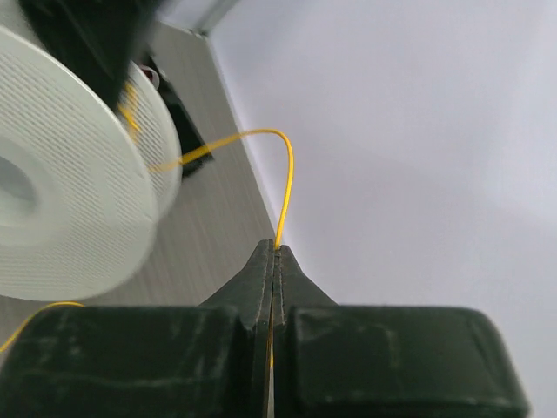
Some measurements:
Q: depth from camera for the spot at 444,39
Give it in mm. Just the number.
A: 548
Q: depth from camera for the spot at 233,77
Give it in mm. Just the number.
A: 832
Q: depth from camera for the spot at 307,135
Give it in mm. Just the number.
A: 719
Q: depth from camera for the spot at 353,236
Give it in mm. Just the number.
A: 673
